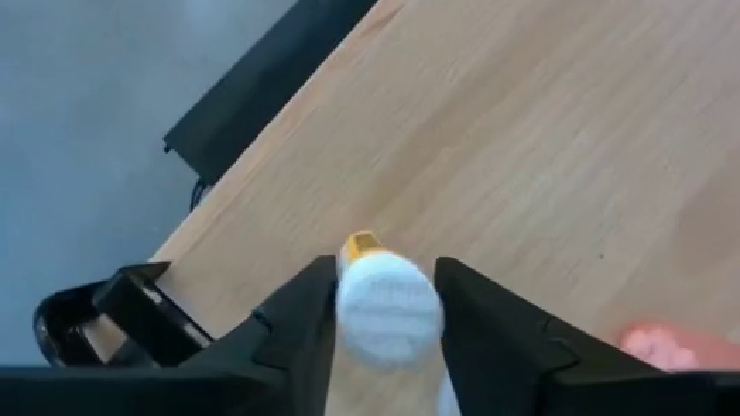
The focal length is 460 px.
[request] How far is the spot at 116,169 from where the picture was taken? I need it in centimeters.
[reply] 112.6 centimetres.
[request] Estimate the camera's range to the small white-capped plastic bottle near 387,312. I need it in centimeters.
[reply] Maybe 8.8 centimetres.
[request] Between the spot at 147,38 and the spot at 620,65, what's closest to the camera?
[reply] It looks like the spot at 620,65 is nearer.
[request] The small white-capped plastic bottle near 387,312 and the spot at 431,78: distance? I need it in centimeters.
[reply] Around 9.4 centimetres, point to point.
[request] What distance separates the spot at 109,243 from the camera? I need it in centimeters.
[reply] It's 111.4 centimetres away.
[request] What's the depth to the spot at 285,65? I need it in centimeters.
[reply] 83.0 centimetres, roughly.
